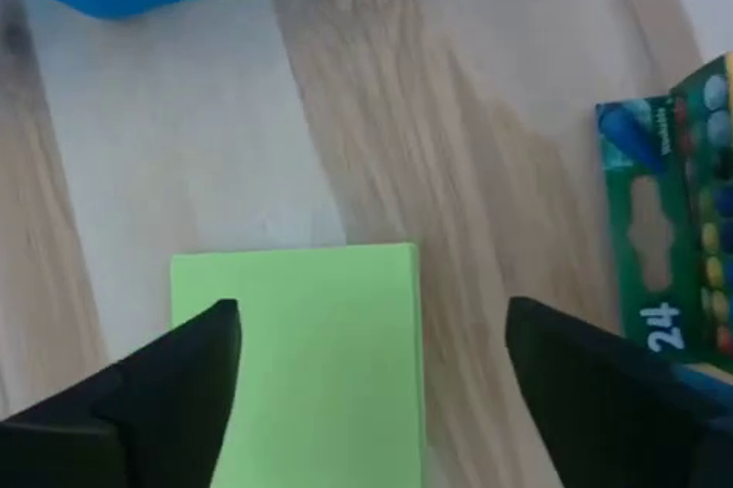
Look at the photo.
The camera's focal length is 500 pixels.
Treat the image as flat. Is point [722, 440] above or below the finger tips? Below
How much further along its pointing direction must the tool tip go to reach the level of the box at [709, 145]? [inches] 0.7 in
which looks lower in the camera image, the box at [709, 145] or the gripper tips The gripper tips
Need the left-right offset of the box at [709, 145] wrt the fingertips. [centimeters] Right by 7.8 cm
